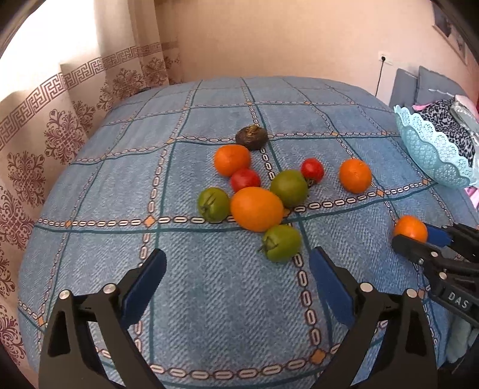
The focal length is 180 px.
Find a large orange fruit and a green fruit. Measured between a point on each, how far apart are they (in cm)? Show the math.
Large orange fruit: pixel (255, 207), depth ≈ 13.9 cm
Green fruit: pixel (213, 200), depth ≈ 14.8 cm
Offset across the image ≈ 3.3 cm
Depth offset = 14.8 - 13.9 = 0.9 cm
Distance = sqrt(offset across the image^2 + depth offset^2) = sqrt(3.3^2 + 0.9^2) = 3.4 cm
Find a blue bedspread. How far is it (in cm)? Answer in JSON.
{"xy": [228, 316], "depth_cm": 10.9}
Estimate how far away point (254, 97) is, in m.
0.352
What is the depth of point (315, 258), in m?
0.100
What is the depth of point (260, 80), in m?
0.457
